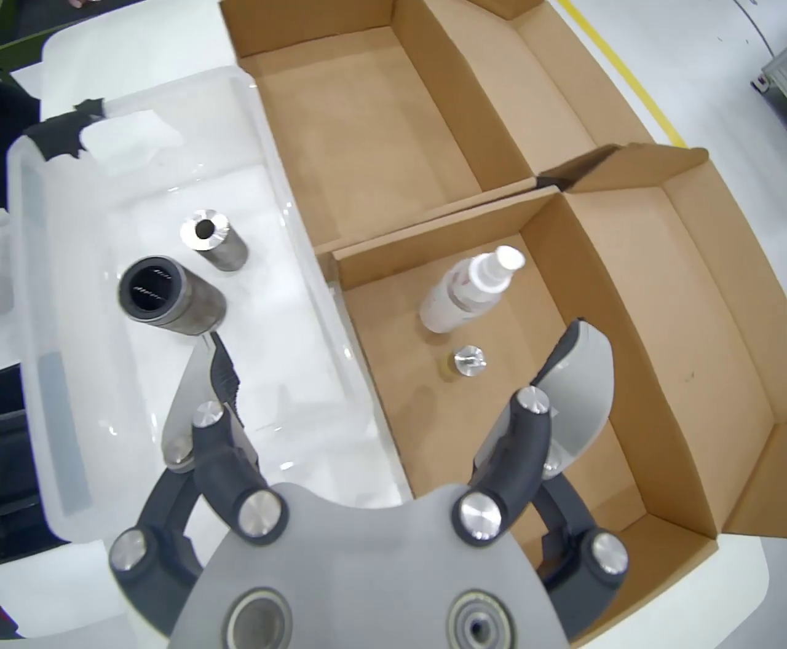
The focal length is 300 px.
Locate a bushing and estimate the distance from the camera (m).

<213, 239>, 0.239 m

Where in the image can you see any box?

<614, 244>

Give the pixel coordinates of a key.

not in frame

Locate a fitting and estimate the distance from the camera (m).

<469, 361>, 0.260 m

